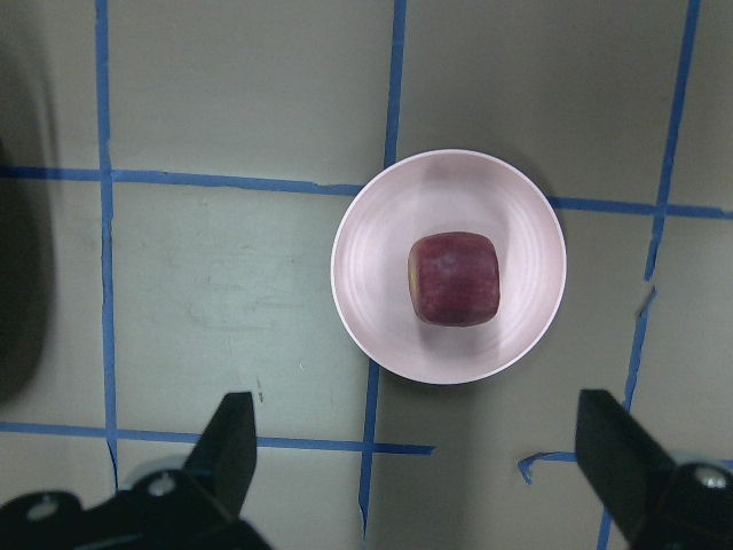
| viewer distance to the point at <376, 150> (centimeters) | 45 |
| viewer distance to the point at <661, 395> (centimeters) | 50 |
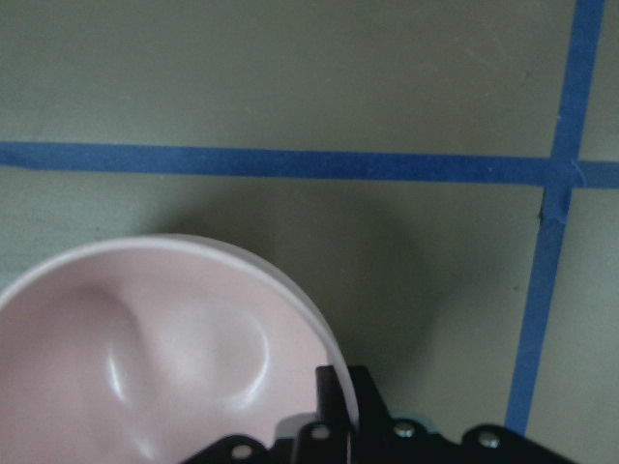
| viewer distance to the point at <543, 41> (centimeters) | 15 |
| viewer distance to the point at <192, 121> (centimeters) | 16 |
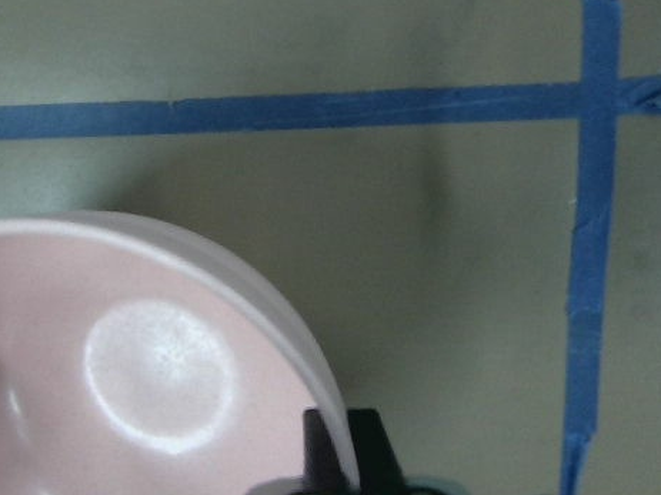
| viewer distance to the point at <497, 6> (centimeters) | 18 |
| viewer distance to the point at <303, 228> (centimeters) | 19 |
